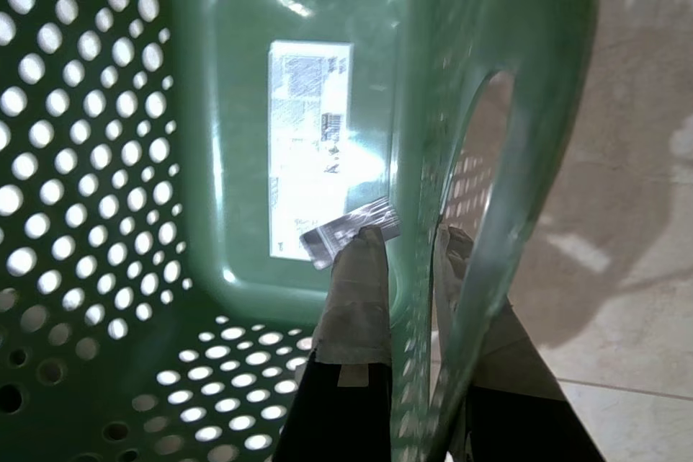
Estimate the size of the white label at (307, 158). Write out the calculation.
True span ≈ 16.7 cm
Edges: (306, 259), (310, 42)
Span in pixels = sqrt((310 - 306)^2 + (259 - 42)^2) = 217 px
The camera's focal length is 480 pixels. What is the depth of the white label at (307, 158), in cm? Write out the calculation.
Depth = focal length * true span / span in pixels = 480 * 16.7 / 217 = 36.9 cm
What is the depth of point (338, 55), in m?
0.348
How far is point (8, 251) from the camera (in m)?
0.228
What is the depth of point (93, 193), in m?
0.274
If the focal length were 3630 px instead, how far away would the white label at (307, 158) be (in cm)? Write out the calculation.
Depth = focal length * true span / span in pixels = 3630 * 16.7 / 217 = 279.4 cm
